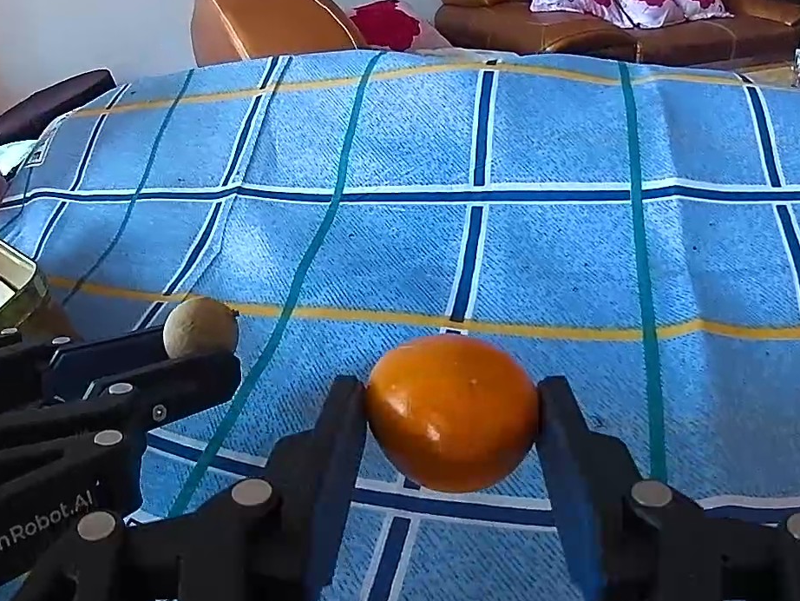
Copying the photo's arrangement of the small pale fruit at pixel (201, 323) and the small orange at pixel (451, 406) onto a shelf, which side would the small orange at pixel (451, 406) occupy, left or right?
Right.
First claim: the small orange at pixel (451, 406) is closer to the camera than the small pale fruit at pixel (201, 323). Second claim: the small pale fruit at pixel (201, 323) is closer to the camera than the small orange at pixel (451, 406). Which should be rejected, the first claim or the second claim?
The second claim.
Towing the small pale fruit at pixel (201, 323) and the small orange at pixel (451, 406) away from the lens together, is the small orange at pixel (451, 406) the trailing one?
Yes.
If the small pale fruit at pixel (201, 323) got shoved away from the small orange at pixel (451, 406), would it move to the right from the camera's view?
No.
